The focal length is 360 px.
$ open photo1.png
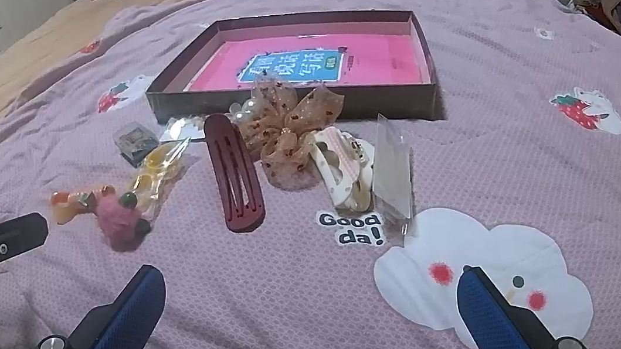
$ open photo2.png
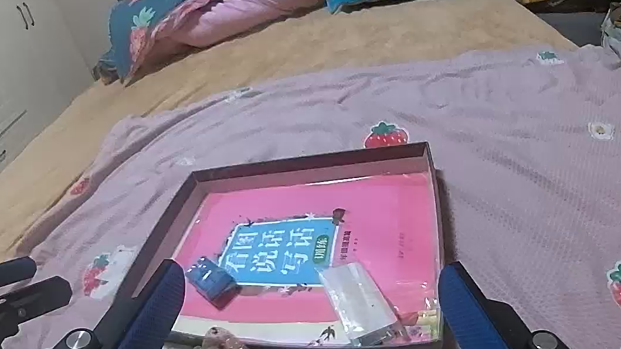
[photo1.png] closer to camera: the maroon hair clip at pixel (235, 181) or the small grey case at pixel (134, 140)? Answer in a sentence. In the depth comparison of the maroon hair clip at pixel (235, 181) and the small grey case at pixel (134, 140), the closer one is the maroon hair clip.
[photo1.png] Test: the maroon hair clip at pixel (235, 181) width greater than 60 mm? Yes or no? No
